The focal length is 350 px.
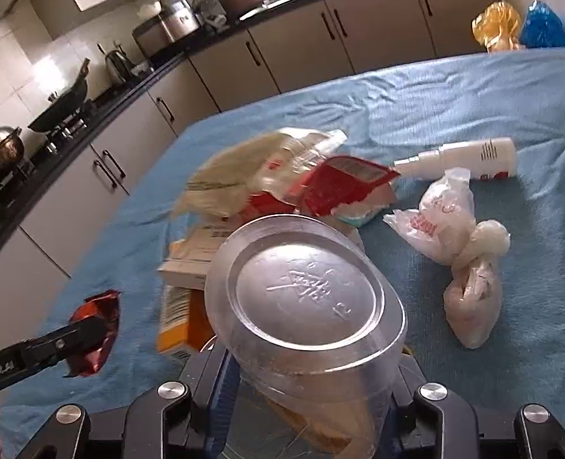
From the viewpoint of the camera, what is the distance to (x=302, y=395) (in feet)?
0.271

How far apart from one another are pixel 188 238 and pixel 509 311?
0.697ft

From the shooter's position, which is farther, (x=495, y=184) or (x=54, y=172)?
(x=54, y=172)

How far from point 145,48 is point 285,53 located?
2.415 feet

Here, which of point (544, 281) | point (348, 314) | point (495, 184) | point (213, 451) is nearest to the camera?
point (213, 451)

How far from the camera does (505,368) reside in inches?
5.67

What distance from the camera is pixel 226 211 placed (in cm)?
21.5

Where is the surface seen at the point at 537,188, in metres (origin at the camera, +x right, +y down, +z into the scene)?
(0.188, -0.031, 0.209)

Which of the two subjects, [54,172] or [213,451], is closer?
[213,451]

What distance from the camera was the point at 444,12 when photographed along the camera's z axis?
1068 millimetres

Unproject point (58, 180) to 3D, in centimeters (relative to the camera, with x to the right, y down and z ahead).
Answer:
(-71.0, -15.6, 94.3)

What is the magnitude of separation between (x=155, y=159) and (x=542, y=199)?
135.5 cm

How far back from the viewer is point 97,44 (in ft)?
5.303

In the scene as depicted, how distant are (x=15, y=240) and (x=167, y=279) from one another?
2.941 ft

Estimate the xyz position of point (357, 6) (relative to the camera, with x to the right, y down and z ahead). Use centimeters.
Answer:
(28.9, -88.4, 117.0)

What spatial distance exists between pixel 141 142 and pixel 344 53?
2.966 ft

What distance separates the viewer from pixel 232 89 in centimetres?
160.5

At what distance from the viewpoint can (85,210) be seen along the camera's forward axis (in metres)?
1.032

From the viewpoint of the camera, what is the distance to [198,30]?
1.554 m

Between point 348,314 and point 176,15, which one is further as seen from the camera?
point 176,15

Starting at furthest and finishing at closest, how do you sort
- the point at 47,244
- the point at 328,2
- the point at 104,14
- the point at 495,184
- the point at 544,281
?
the point at 104,14 → the point at 328,2 → the point at 47,244 → the point at 495,184 → the point at 544,281

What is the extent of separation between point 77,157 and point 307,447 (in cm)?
116.4

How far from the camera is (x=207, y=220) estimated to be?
240 mm
